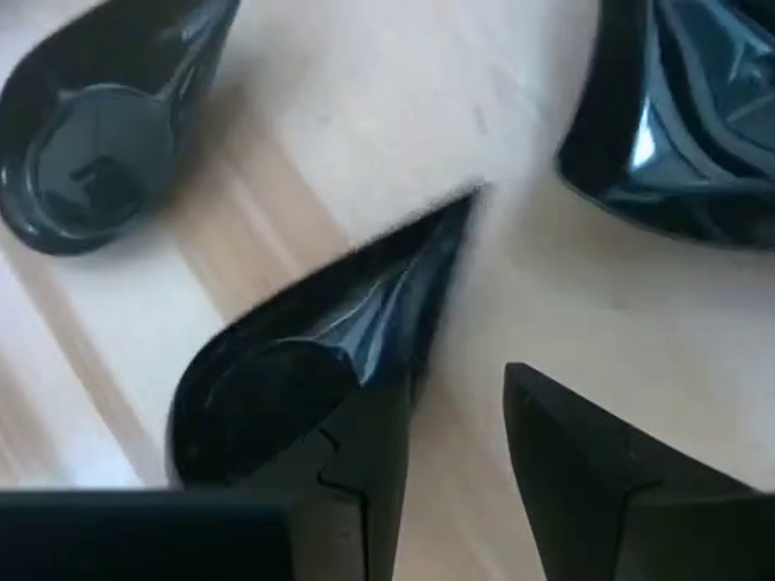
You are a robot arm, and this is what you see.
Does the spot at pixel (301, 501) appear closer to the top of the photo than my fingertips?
No.
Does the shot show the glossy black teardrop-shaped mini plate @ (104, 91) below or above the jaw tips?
The glossy black teardrop-shaped mini plate @ (104, 91) appears above the jaw tips in the shot.
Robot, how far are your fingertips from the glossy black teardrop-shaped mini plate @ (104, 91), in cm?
Looks like 10.6 cm.
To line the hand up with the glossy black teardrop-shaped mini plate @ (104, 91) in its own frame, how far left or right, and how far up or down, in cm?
The gripper should go 8.2 cm left and 5.7 cm up.
